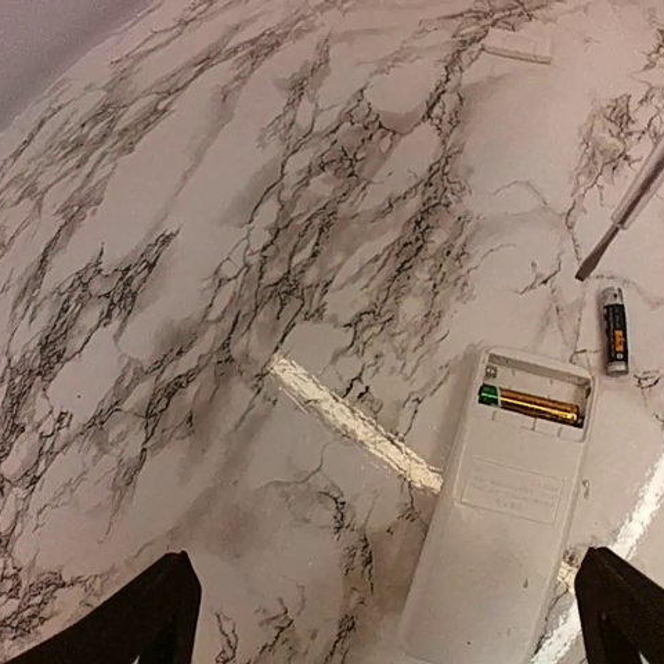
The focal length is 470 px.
Operator: Which half of the photo would a careless crop have to discard to lose the white remote control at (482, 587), right or left?
Robot: Right.
Operator: With y growing downward, would a filter keeping objects whose y is greater than the y of the white remote control keep the golden-orange battery at (491, 394)?
Robot: No.
